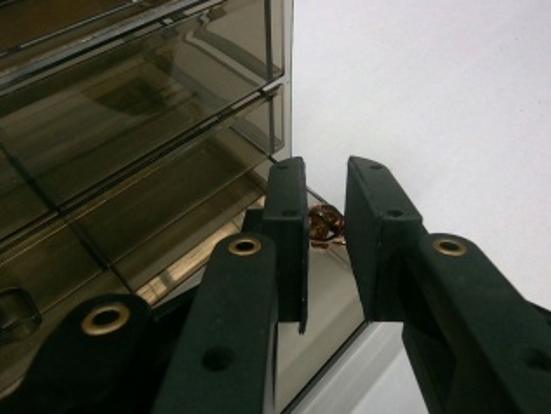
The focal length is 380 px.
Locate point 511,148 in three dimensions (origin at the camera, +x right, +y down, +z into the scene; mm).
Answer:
(134, -33, 204)

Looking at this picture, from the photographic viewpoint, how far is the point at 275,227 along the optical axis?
82mm

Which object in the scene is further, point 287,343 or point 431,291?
point 287,343

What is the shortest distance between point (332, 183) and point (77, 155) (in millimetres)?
126

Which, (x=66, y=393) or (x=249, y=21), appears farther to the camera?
(x=249, y=21)

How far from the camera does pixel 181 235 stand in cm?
14.8

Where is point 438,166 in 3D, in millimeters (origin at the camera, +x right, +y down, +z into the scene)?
(88, -22, 198)

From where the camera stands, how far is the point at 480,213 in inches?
7.07

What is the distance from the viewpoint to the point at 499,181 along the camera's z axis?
0.190 metres

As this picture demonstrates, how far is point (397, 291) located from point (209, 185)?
0.264ft

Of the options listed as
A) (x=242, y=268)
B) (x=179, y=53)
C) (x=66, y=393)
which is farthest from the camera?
(x=179, y=53)

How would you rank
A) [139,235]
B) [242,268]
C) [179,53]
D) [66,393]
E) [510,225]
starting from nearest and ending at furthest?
[66,393] < [242,268] < [179,53] < [139,235] < [510,225]

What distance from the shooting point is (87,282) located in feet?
0.409

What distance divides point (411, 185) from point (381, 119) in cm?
5.1

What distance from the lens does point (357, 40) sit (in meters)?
0.270

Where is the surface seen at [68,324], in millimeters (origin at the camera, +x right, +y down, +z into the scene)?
(-32, 18, 61)

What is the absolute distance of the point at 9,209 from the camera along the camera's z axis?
8.8 centimetres

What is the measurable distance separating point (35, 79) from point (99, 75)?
12mm

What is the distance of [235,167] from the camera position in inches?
5.61

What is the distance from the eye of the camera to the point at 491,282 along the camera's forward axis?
6.3 centimetres

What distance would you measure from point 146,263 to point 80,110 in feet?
0.236

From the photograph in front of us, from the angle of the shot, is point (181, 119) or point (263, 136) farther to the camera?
point (263, 136)

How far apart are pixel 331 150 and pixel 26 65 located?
0.153m
